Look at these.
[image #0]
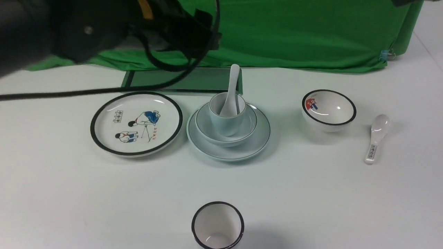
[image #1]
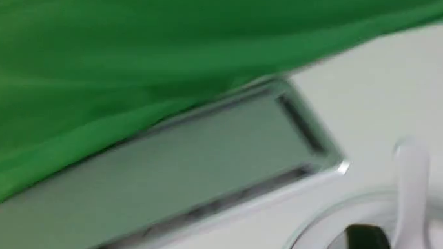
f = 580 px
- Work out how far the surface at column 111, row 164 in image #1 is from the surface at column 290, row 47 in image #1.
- 17.6 cm
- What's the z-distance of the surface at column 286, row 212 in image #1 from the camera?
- 43.5 cm
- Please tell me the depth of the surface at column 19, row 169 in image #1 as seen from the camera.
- 46.0 cm
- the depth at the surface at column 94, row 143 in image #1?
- 46.6 cm
